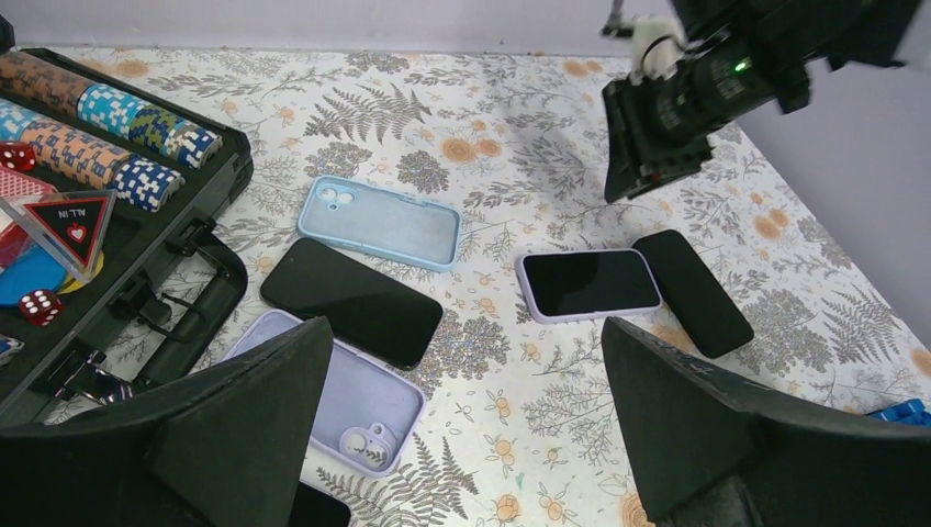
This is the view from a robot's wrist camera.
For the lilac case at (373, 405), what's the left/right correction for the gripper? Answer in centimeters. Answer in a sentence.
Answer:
Relative to the jaws, the side-to-side position of the lilac case at (373, 405) is 7.2 centimeters left.
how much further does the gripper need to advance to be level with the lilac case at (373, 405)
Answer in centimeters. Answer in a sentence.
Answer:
Depth-wise, along the approach, the lilac case at (373, 405) lies in front of the fingers by 7.3 centimeters.
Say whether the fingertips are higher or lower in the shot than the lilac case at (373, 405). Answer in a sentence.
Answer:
In the shot, the fingertips appear higher than the lilac case at (373, 405).
